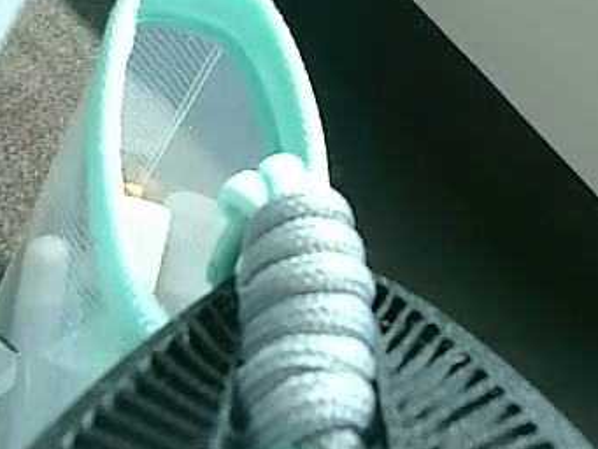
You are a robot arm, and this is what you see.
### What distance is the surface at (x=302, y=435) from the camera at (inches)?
3.7

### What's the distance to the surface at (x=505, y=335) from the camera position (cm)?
40.5

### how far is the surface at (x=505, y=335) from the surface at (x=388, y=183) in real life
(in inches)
3.9

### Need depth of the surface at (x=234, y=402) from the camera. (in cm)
10.1

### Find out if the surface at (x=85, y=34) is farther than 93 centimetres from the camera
Nope

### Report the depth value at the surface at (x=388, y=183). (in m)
0.415

